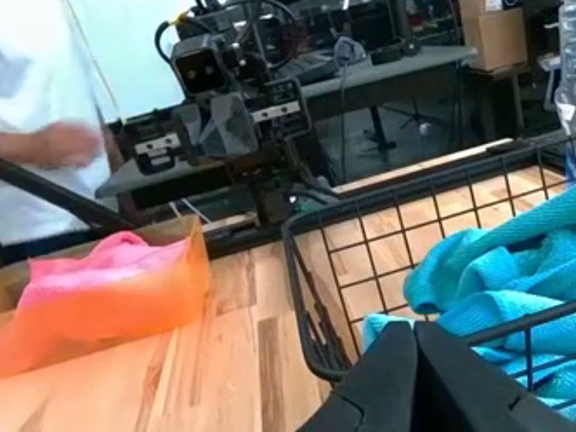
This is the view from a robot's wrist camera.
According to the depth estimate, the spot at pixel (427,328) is 9.8cm from the camera.
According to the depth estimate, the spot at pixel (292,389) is 43.0cm from the camera.
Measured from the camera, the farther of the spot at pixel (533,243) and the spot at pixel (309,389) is the spot at pixel (309,389).
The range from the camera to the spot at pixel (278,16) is 60.2cm.
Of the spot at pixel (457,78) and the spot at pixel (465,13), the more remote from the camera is the spot at pixel (465,13).
